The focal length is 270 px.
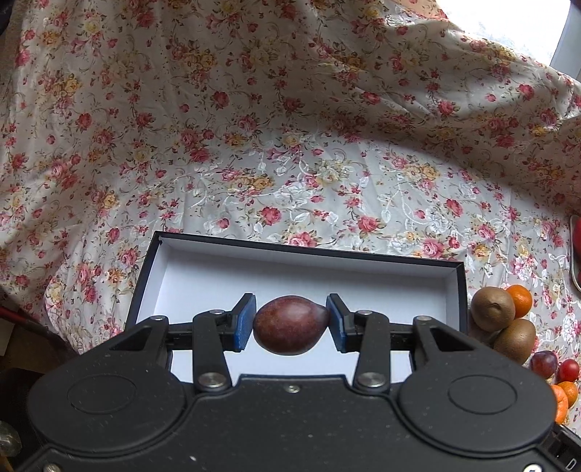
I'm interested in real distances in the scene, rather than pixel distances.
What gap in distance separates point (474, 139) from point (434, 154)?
0.220ft

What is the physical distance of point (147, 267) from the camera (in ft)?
0.82

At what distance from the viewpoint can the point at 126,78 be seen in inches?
10.94

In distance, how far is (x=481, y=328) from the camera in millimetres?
214

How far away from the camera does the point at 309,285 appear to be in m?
0.26

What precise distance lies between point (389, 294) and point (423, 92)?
10.61 inches

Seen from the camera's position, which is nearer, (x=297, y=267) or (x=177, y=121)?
(x=297, y=267)

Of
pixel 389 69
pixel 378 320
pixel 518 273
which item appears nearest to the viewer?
pixel 378 320

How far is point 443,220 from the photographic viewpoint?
0.29 meters

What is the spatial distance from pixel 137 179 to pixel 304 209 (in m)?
0.26

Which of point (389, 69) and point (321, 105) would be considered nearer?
point (389, 69)

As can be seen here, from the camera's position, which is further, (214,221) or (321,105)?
(321,105)

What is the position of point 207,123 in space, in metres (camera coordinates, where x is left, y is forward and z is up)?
(0.123, 0.351, 0.161)

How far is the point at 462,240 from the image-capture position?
0.27 metres

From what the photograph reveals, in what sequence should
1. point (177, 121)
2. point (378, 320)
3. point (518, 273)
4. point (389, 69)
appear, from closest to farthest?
point (378, 320), point (518, 273), point (389, 69), point (177, 121)

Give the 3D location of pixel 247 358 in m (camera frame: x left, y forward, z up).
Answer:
(0.043, 0.235, -0.115)

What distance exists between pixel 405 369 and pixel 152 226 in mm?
333

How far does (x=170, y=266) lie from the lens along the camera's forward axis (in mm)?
284

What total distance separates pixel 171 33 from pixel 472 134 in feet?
1.42

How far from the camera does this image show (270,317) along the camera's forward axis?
0.413ft

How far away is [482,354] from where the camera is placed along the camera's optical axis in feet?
0.20

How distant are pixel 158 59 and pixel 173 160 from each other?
15.5cm

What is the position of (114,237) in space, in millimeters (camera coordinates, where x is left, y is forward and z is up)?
(244, 312, -2)
